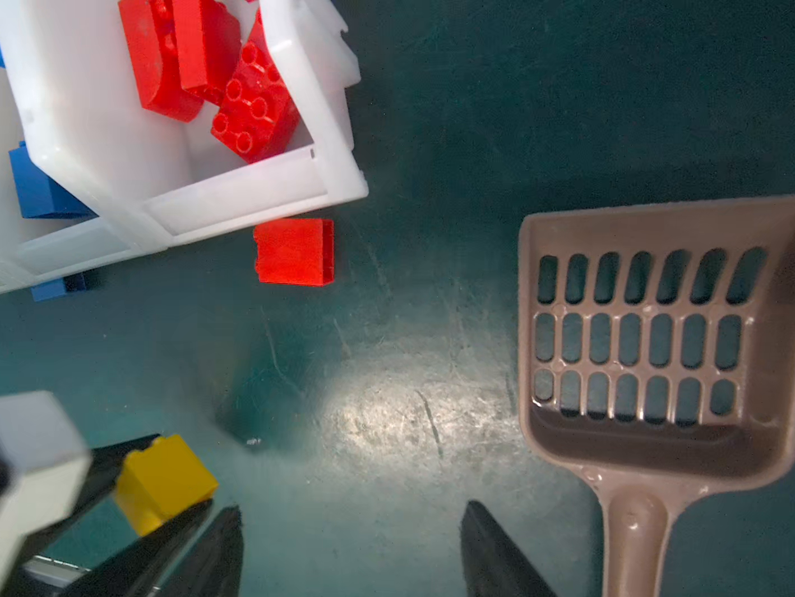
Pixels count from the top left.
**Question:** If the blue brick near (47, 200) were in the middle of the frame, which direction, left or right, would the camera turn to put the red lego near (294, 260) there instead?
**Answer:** Right

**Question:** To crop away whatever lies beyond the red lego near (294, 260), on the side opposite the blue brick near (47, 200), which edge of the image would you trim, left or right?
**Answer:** Right

